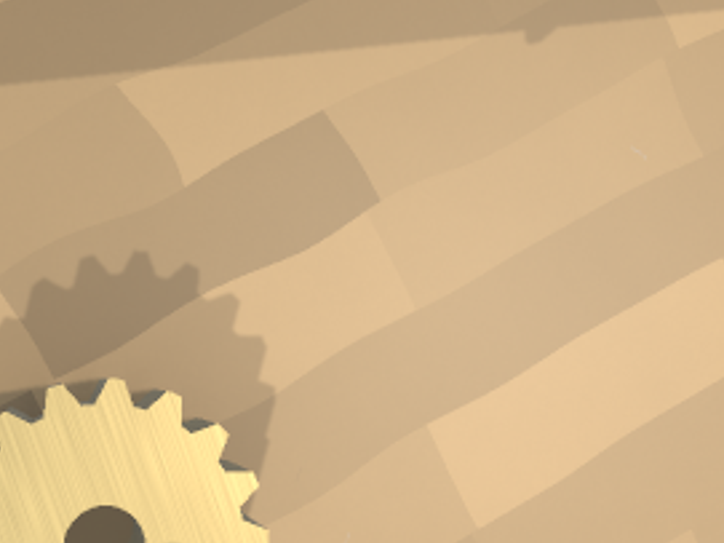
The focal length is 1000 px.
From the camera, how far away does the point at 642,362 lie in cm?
17.8

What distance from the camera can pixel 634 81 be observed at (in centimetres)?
18.3

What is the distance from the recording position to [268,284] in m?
0.159

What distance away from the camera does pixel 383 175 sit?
0.549ft

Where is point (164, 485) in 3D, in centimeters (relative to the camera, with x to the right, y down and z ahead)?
(-2.7, 2.9, 13.2)

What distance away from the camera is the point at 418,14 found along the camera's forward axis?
6.77 inches

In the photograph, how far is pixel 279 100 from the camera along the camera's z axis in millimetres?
163

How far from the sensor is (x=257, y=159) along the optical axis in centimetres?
16.1

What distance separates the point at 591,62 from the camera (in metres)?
0.181

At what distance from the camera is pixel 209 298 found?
0.156 metres
